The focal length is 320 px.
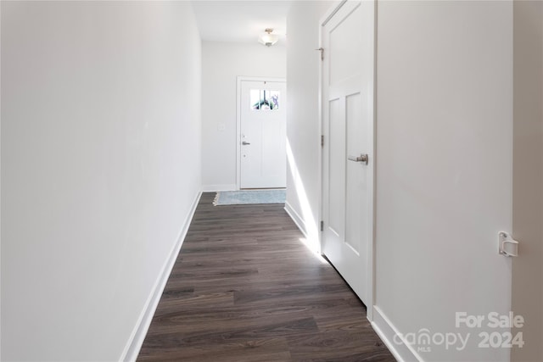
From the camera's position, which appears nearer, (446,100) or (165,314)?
(446,100)

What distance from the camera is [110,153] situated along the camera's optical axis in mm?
1159

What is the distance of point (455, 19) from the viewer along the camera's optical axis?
1044 millimetres

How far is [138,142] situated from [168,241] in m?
1.02

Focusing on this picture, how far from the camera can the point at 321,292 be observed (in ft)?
6.63

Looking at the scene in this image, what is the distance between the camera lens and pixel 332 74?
7.81 ft

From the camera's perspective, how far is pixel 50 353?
30.5 inches

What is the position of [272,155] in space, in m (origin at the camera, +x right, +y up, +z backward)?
(0.02, 0.47, -5.94)

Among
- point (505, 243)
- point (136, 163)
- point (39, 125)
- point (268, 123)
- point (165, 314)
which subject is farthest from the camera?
point (268, 123)

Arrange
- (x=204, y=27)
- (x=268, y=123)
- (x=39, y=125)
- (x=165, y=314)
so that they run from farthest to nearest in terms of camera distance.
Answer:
(x=268, y=123)
(x=204, y=27)
(x=165, y=314)
(x=39, y=125)

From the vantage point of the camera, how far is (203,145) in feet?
18.7

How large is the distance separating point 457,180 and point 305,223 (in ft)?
7.37

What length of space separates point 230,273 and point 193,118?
257 cm

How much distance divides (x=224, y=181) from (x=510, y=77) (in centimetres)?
521

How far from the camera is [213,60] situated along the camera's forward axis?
5.62 metres

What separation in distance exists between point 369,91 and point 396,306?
1.04 metres

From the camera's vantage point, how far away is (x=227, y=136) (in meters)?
5.77

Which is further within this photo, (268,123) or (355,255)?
(268,123)

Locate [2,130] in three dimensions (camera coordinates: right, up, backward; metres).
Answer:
(-0.51, 0.10, -0.61)

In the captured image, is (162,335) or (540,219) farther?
(162,335)

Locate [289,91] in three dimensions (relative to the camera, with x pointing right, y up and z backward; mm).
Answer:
(221, 1092, -3943)

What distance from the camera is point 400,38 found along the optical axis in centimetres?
138

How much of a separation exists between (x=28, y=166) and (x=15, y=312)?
0.30 metres
